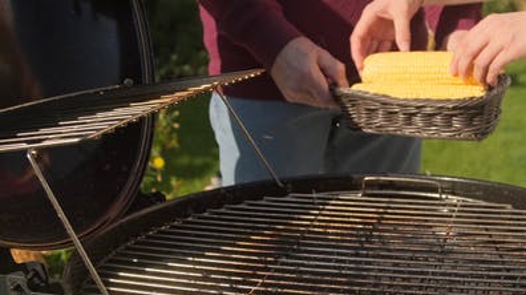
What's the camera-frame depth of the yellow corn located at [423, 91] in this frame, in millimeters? 1650
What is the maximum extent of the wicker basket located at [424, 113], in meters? 0.206
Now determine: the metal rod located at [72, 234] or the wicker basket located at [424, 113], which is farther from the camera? wicker basket
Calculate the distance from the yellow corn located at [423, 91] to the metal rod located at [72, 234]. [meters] 0.555
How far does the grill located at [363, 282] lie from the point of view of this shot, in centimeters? 145.7
